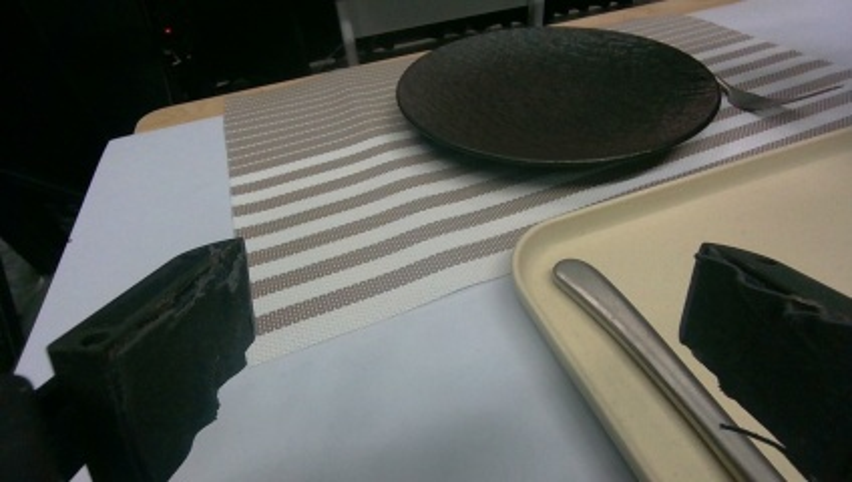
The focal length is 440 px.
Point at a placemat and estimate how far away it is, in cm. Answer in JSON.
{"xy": [352, 201], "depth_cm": 25.2}
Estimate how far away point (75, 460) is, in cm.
5.9
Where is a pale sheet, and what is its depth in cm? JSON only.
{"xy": [422, 382], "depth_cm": 16.7}
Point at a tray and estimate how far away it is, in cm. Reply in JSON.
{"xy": [704, 219], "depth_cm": 21.2}
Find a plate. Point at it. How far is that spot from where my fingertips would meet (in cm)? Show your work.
Where the fingertips would meet: pixel (466, 266), depth ≈ 11.2 cm
Plate: pixel (557, 91), depth ≈ 31.4 cm
Ahead = object depth - fingertip depth = 31.4 - 11.2 = 20.2 cm
Right of the fingertips ≈ 8.6 cm
Down from the fingertips ≈ -11.5 cm
Total distance = √(ahead² + right² + down²) = √(20.2² + 8.6² + (-11.5)²) = 24.8 cm
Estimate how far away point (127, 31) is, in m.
1.109
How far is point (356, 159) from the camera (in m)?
0.284
